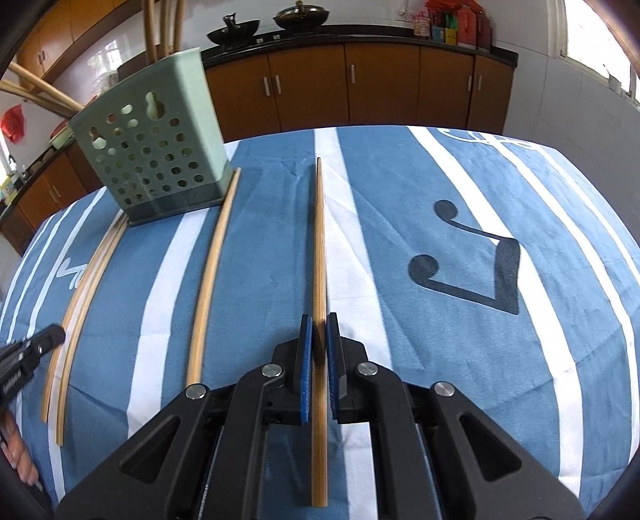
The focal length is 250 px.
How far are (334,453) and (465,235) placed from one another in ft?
0.564

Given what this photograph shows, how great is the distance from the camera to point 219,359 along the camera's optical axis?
125mm

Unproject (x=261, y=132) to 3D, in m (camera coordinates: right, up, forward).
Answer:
(-0.327, 0.714, 1.226)

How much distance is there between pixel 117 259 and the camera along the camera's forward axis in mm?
188

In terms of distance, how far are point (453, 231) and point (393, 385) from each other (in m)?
0.143

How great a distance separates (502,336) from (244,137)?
4.726ft

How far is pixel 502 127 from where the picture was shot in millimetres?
1225

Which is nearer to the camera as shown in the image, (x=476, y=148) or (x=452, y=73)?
(x=476, y=148)

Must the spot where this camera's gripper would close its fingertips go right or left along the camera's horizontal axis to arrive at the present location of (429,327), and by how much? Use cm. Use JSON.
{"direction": "right", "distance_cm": 6.1}

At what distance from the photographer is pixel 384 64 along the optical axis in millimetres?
964

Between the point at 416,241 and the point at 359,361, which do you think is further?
the point at 416,241

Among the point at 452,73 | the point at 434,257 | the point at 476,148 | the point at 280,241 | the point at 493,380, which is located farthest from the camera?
the point at 452,73

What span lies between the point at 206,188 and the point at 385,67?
4.288ft

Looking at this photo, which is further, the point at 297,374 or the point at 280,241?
the point at 280,241

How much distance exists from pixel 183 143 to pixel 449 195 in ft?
0.773

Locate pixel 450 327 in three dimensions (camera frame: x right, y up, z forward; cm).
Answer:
(7.5, -3.9, 12.5)

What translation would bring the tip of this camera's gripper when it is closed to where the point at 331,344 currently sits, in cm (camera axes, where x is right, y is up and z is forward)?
(0.3, 0.2, -3.3)

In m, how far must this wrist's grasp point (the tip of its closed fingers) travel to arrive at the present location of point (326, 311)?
0.013

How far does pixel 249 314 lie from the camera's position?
143 mm

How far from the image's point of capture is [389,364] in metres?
0.116

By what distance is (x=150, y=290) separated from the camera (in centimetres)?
16.0

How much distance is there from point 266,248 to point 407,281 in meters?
0.099

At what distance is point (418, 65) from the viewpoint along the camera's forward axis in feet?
3.146

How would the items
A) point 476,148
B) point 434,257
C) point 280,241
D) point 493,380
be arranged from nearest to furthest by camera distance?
point 493,380
point 434,257
point 280,241
point 476,148

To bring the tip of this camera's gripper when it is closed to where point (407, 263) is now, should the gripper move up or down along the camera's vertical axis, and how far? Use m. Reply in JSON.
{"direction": "up", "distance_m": 0.034}

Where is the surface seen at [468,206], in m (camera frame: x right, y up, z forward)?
(0.133, 0.048, 0.188)

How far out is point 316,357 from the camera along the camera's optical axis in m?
0.118
